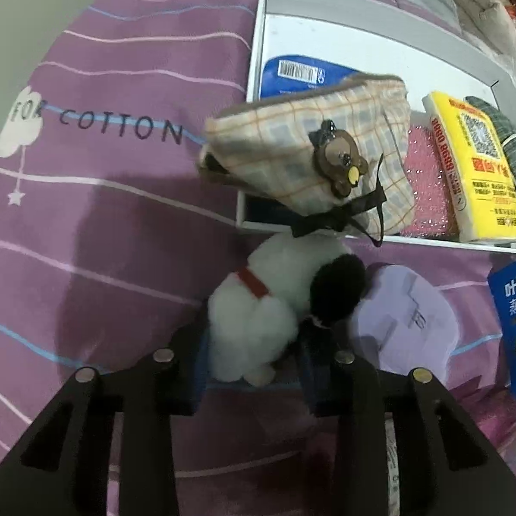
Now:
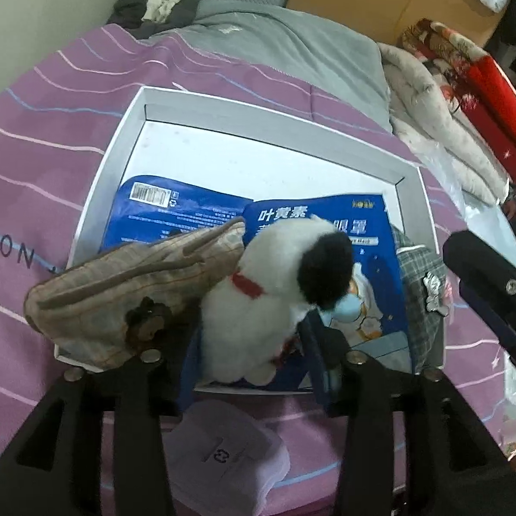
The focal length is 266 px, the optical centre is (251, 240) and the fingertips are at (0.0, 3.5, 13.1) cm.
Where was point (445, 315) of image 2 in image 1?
out of view
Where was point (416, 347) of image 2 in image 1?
out of view
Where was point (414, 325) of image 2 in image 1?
out of view
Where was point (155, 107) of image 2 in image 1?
[276, 0]
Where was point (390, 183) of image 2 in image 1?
[486, 84]
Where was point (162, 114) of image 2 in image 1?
[282, 7]
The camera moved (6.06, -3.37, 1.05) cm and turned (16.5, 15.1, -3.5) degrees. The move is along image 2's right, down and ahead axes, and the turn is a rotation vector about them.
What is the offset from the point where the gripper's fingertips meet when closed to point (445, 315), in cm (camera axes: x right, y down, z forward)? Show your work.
Match in image 1: out of view, so can't triangulate
Depth ≈ 15.1 cm
Right of the camera ≈ 14.2 cm
Down from the camera ≈ 5.5 cm
Offset = (right, down, depth) - fingertips = (14.2, 5.5, 15.1) - (0.0, 3.5, 13.1) = (14.2, 2.0, 2.0) cm
Between the fingers? no
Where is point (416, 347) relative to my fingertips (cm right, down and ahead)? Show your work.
Match in image 1: out of view, so can't triangulate
Depth ≈ 13.7 cm
Right of the camera ≈ 10.6 cm
Down from the camera ≈ 6.9 cm
Offset = (right, down, depth) - fingertips = (10.6, 6.9, 13.7) - (0.0, 3.5, 13.1) = (10.6, 3.4, 0.6) cm
Between the fingers? no
